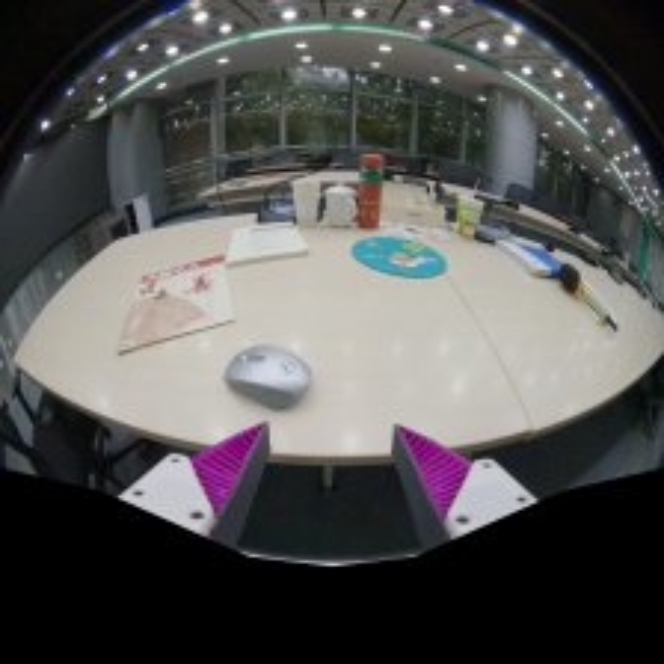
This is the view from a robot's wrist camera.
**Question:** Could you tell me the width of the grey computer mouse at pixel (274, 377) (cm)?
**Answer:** 5.9

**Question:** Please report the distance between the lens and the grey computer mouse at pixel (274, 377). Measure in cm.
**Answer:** 24.7

